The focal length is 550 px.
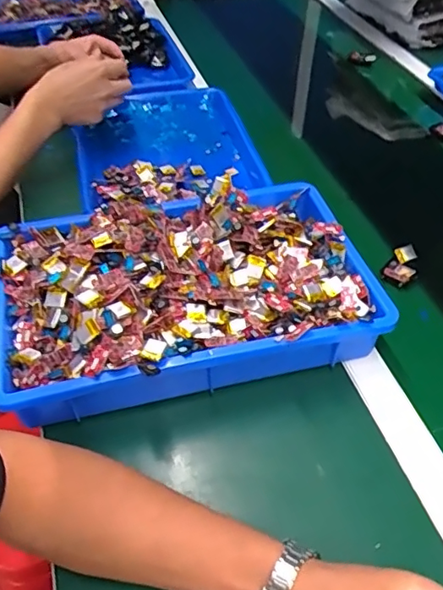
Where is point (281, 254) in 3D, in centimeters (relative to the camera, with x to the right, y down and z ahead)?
(6.1, -4.0, 56.1)

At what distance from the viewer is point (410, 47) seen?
1.119m

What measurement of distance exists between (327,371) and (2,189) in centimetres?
51.9

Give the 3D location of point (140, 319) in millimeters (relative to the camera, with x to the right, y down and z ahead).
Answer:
(-73, 22, 493)

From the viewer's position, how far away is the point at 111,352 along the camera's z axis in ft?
1.522

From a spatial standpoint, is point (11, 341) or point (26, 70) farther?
point (26, 70)

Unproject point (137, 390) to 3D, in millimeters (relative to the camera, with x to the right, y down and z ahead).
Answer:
(-74, 85, 479)

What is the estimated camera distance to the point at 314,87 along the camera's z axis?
1.535m

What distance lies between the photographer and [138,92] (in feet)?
3.107

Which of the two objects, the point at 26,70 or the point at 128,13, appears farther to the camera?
the point at 128,13

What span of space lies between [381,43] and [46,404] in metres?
1.090

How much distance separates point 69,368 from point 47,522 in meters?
0.139

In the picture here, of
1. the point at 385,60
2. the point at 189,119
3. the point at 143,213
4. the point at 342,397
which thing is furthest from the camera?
the point at 385,60

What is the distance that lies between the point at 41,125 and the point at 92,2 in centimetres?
60.9

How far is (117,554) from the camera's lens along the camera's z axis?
36.3 cm

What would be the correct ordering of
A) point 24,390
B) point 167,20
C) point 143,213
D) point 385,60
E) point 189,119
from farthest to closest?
point 167,20 → point 385,60 → point 189,119 → point 143,213 → point 24,390

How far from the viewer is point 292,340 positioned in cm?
48.2

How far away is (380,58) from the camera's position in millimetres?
1079

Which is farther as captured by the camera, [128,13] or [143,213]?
[128,13]

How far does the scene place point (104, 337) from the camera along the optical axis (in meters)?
0.473

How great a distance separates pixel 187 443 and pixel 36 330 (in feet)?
0.574

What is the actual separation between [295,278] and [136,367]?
0.189 metres

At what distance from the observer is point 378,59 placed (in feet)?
3.537
